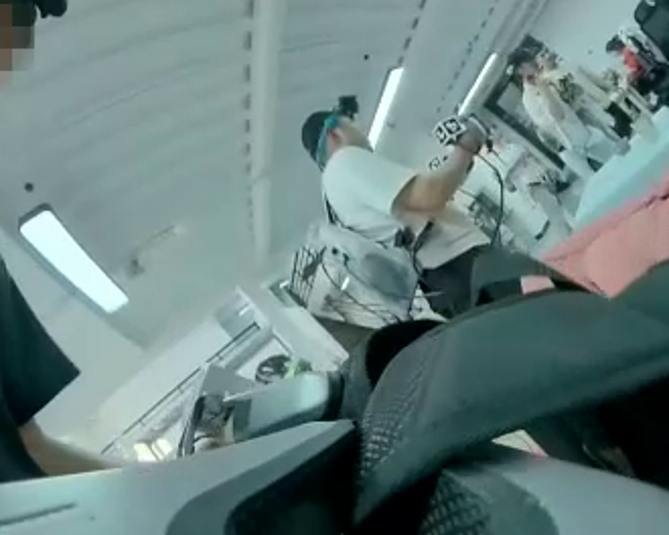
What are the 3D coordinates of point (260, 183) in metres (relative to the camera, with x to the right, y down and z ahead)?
(-0.759, -0.855, 3.070)

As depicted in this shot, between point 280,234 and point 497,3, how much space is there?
4.923 m

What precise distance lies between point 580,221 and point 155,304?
391.3cm

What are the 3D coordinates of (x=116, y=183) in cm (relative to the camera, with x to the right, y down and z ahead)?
(-158.4, -60.8, 198.3)

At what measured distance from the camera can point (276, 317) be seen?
3976 millimetres

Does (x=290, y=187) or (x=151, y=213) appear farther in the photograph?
(x=290, y=187)

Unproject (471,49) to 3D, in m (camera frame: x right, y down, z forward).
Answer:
(2.156, -3.618, 4.141)

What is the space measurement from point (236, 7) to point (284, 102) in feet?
3.452

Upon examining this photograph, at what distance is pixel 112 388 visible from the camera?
3367mm

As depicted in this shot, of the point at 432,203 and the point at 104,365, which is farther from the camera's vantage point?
the point at 104,365

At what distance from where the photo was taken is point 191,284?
3659 mm

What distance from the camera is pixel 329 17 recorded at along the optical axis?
216.8 cm

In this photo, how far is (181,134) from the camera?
2.128 m

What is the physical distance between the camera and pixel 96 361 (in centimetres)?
288.4

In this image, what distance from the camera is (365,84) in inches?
127.66

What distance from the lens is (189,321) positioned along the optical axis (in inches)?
150.74

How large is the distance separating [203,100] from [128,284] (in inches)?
73.56

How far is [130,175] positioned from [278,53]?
1374 mm

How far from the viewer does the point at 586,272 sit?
16.88 inches

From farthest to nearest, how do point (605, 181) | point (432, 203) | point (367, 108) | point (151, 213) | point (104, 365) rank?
point (367, 108)
point (104, 365)
point (151, 213)
point (605, 181)
point (432, 203)

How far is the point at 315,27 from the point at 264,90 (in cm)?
71.2

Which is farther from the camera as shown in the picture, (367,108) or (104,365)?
(367,108)

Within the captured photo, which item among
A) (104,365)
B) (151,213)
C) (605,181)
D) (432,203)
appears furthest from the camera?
(104,365)
